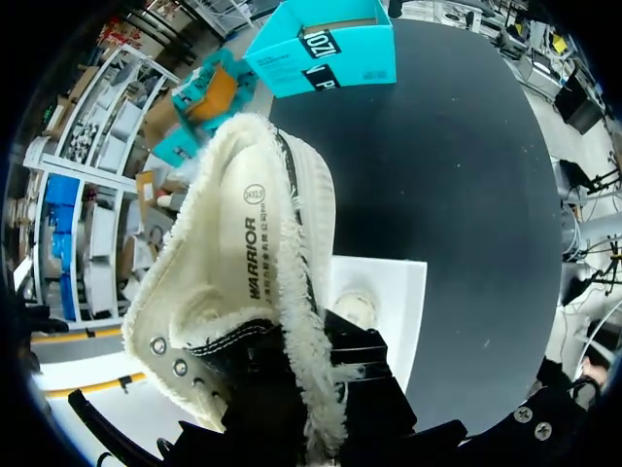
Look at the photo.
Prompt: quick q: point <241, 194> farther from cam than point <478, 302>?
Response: no

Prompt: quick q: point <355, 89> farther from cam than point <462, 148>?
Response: yes

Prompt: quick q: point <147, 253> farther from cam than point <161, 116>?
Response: yes

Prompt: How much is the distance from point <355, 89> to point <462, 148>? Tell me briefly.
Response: The distance of point <355, 89> from point <462, 148> is about 25.5 centimetres.

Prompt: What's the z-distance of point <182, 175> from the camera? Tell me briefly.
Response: The estimated depth of point <182, 175> from the camera is 128.7 centimetres.

